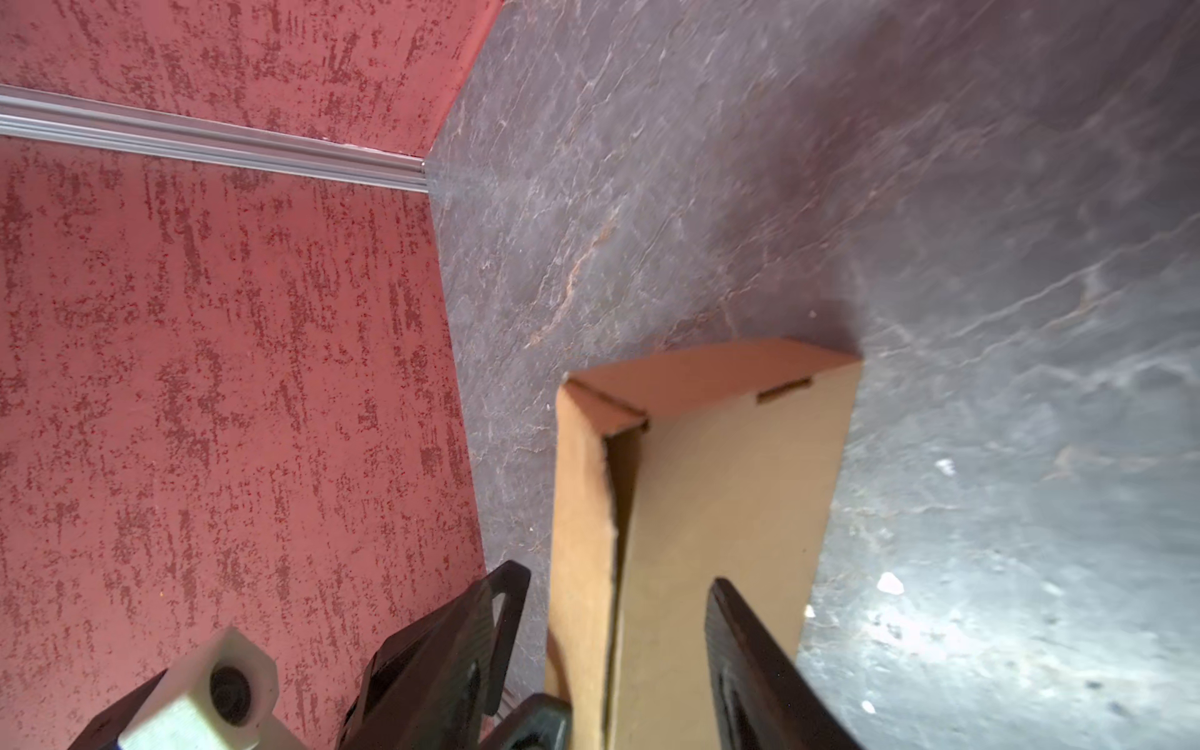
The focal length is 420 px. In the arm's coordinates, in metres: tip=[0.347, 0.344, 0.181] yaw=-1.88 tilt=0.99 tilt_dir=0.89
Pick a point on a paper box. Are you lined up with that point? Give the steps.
Paper box: pixel (726, 467)
Spot straight below the gripper: (887, 448)
Error right in the image: about -0.011 m
Error up in the image: about 0.012 m, after correcting for the viewing angle (in raw pixels, the point is below the landing spot)
Image right, in the arm's axes = (cos(yaw), sin(yaw)) = (cos(-1.88), sin(-1.88)) = (-0.304, -0.953)
Image up, in the arm's axes = (-sin(yaw), cos(yaw)) = (0.953, -0.304)
Move = error right * image right + error up * image up = -0.011 * (-0.304, -0.953) + 0.012 * (0.953, -0.304) = (0.015, 0.007) m
Target = tip + move = (0.347, 0.344) + (0.015, 0.007) = (0.362, 0.351) m
Distance to move = sqrt(0.015^2 + 0.007^2) = 0.017 m
Lined up (within 0.02 m)? 0.017 < 0.02, so yes
